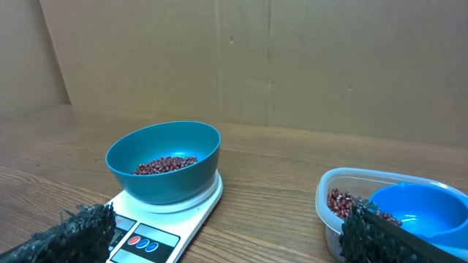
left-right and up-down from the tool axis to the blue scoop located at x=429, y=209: 23 centimetres to the right; 13 centimetres down.
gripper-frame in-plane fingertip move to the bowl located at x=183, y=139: 9 centimetres to the left; 12 centimetres down.
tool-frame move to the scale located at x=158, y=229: 10 centimetres to the left; 18 centimetres down; 16 centimetres forward.
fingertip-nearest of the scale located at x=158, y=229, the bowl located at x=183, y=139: The scale.
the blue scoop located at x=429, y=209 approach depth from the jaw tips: 14 centimetres.
